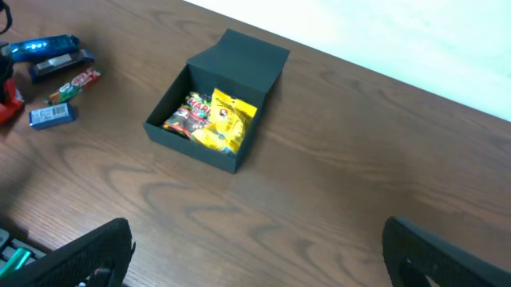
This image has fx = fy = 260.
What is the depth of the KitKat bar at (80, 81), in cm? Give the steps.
Actual span ≈ 13.0 cm
Edges: (49, 104), (98, 70)
Span in the image = √((98 − 49)² + (104 − 70)²) = 60 px
Distance = focal length × actual span / span in the image = 260 × 13.0 / 60 = 56.3 cm
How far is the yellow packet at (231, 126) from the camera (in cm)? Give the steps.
Actual span ≈ 8.6 cm
Edges: (209, 116), (244, 133)
Span in the image = √((244 − 209)² + (133 − 116)²) = 39 px
Distance = focal length × actual span / span in the image = 260 × 8.6 / 39 = 57.3 cm
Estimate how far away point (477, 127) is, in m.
0.704
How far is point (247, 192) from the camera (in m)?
0.545
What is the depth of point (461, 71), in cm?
68.0
